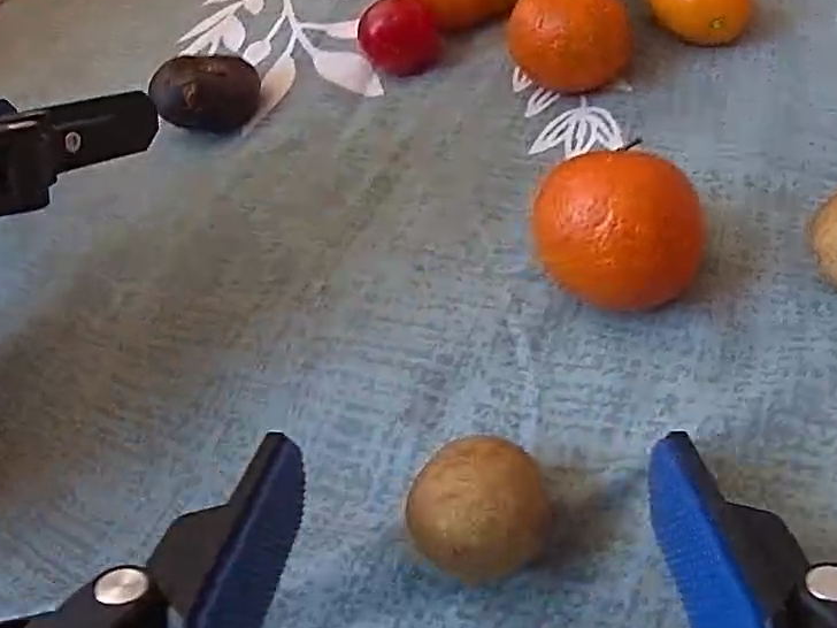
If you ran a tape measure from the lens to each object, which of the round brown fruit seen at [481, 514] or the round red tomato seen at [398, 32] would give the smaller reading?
the round brown fruit
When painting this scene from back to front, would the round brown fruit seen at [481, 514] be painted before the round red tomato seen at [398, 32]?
no
